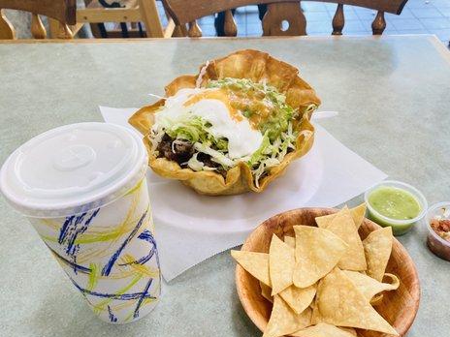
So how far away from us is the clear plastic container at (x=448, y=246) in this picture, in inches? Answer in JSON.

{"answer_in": 18.4}

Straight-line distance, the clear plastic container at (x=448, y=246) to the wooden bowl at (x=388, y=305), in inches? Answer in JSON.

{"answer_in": 3.8}

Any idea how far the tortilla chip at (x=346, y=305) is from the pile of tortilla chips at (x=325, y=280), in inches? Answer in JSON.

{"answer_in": 1.2}

